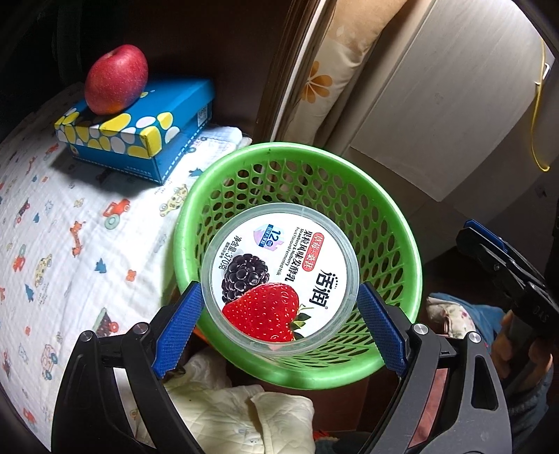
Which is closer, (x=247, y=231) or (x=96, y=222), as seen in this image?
(x=247, y=231)

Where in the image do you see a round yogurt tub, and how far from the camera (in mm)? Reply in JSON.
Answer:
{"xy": [280, 279], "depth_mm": 108}

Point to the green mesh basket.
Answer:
[384, 217]

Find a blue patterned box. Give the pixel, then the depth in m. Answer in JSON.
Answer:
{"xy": [140, 126], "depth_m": 0.168}

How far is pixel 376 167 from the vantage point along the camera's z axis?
1.835 ft

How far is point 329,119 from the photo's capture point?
0.710 m

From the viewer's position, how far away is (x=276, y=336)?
3.79 inches

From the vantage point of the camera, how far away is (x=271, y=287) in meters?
0.106

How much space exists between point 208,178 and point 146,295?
0.425ft

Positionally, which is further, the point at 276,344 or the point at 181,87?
the point at 181,87

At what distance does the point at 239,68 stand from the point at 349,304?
0.304 meters

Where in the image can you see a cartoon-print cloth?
(52, 227)

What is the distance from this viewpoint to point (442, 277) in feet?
2.682

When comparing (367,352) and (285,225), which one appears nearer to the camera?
(285,225)

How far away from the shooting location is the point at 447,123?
36.5cm

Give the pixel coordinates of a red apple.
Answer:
(115, 79)

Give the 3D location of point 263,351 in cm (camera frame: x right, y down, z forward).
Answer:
(-0.9, 6.3, 9.5)

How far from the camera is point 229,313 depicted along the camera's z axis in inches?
4.03

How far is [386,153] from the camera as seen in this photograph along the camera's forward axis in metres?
0.509

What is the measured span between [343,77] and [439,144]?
1.009 feet

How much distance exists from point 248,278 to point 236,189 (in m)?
0.168

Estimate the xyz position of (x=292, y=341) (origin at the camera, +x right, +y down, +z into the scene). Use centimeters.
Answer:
(0.5, 5.7, 9.6)
